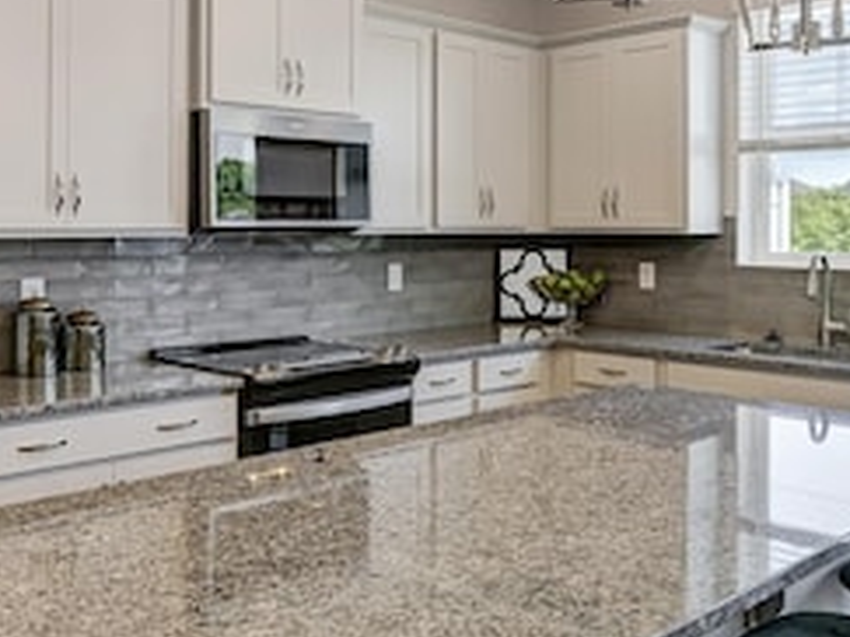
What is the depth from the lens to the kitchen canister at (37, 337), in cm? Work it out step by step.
Opposite edges: (37, 296), (37, 378)
Actual size across the view ≈ 26.4 cm
Size in pixels = 378 − 296 = 82 px
Focal length ≈ 1020 px
Distance = focal length × actual size ÷ size in pixels = 1020 × 26.4 ÷ 82 = 328.4 cm
